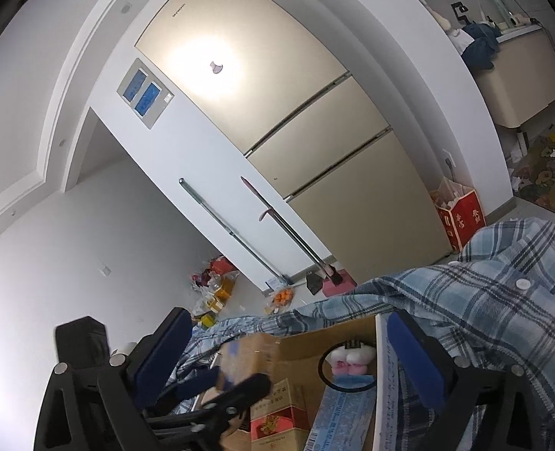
**Question:** The blue packet is how far from the camera? In cm, please.
**Answer:** approximately 12.0 centimetres

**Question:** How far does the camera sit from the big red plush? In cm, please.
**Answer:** not in the image

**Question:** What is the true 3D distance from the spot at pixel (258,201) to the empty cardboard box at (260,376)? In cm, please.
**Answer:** not in view

**Question:** what depth is the spot at pixel (402,203) at
In cm, please.
**Answer:** approximately 89.1 centimetres

